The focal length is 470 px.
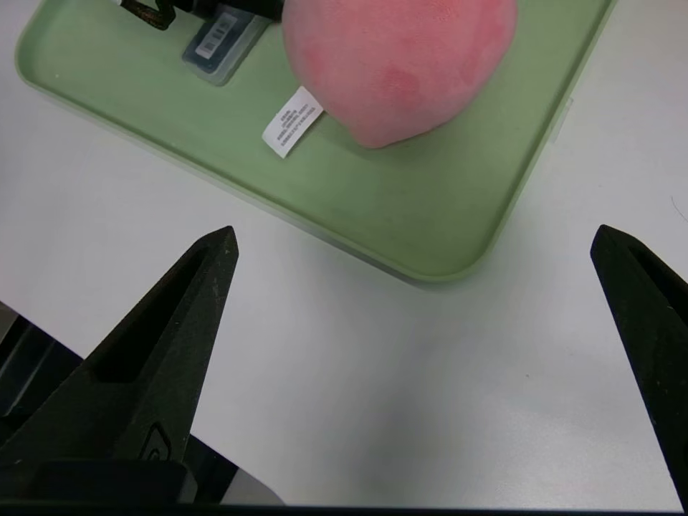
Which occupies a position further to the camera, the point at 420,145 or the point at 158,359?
the point at 420,145

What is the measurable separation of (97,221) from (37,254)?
1.97 inches

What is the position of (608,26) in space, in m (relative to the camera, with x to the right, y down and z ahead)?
(0.161, -0.141, 0.272)

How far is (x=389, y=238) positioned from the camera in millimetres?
276

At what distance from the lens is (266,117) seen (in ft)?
1.023

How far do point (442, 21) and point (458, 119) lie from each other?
7.6 centimetres

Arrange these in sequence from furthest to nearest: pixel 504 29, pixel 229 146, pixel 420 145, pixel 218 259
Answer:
pixel 229 146, pixel 420 145, pixel 504 29, pixel 218 259

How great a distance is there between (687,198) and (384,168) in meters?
0.171

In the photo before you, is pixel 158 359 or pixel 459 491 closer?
pixel 158 359

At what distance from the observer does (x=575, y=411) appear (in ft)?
0.772

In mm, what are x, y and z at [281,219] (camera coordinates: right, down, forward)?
(-39, -24, 298)

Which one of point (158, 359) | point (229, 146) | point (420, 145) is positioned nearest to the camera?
point (158, 359)

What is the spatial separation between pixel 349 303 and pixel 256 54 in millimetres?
184

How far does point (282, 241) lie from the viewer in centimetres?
29.5

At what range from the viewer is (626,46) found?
267mm

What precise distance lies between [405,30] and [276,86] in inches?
4.88

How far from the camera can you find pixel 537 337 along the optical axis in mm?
247

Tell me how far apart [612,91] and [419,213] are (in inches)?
5.30

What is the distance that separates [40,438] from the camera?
7.1 cm

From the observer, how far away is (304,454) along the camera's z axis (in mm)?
265

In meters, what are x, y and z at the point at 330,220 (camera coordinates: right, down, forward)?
(-0.008, -0.023, 0.287)

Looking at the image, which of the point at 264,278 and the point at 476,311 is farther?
the point at 264,278

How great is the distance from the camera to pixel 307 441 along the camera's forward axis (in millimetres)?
266
